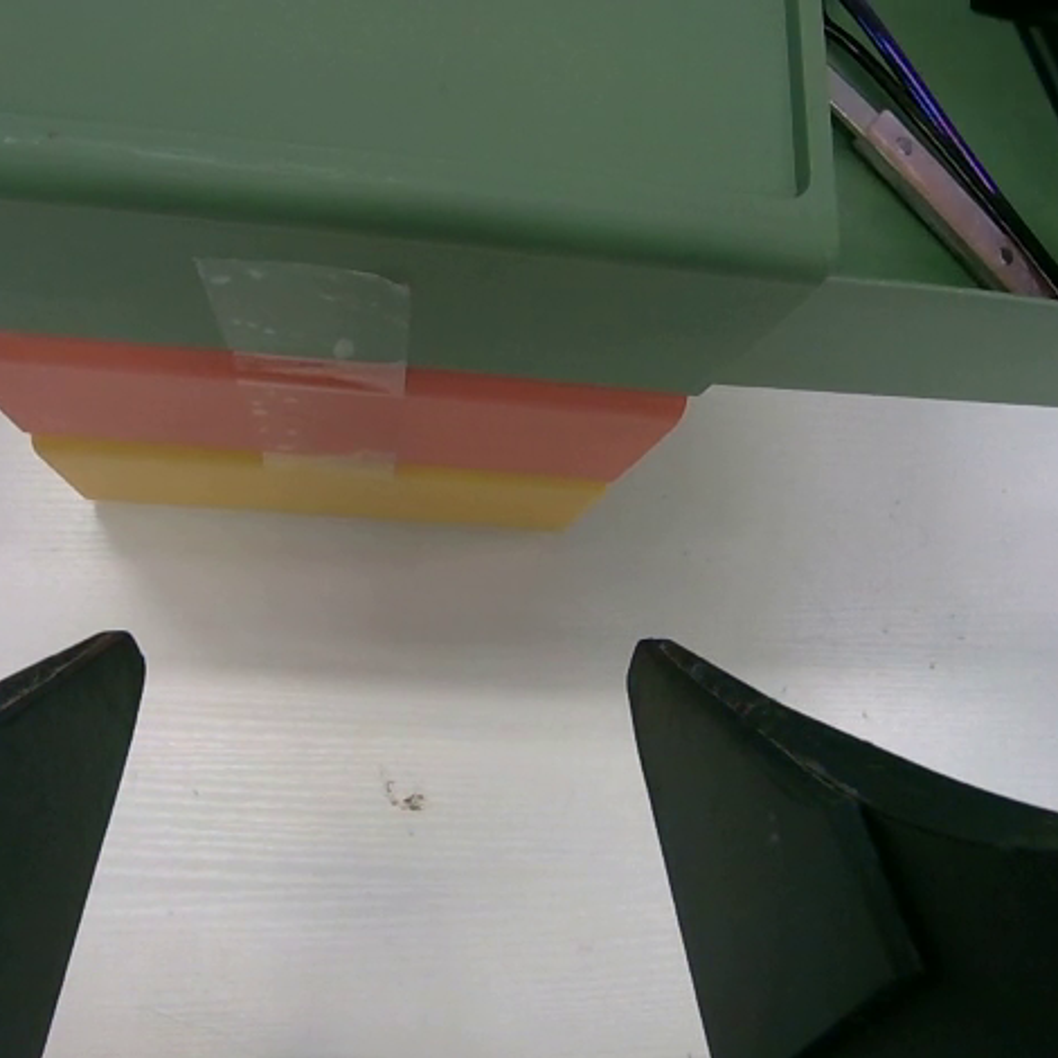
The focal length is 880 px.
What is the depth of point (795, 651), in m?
0.371
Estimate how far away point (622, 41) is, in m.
0.171
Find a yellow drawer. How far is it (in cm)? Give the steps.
Location: (102, 471)
Edges: (53, 467), (587, 506)
Span in pixels = sqrt((587 - 53)^2 + (506 - 467)^2) = 535 px
Real span: about 19.1 cm
Depth = focal length * real span / span in pixels = 880 * 19.1 / 535 = 31.4 cm
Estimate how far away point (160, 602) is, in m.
0.353
